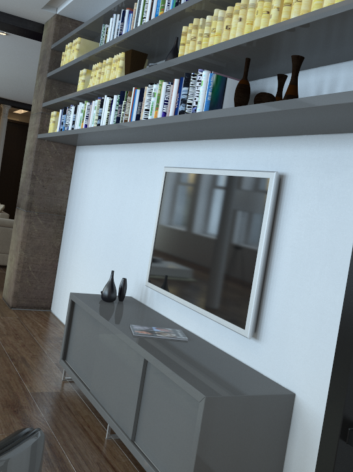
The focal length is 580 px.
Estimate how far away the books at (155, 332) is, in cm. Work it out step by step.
Opposite edges: (131, 330), (185, 335)
True size ≈ 30.4 cm
Size in pixels = √((185 - 131)² + (335 - 330)²) = 54 px
Depth = focal length × true size / size in pixels = 580 × 30.4 / 54 = 326.5 cm
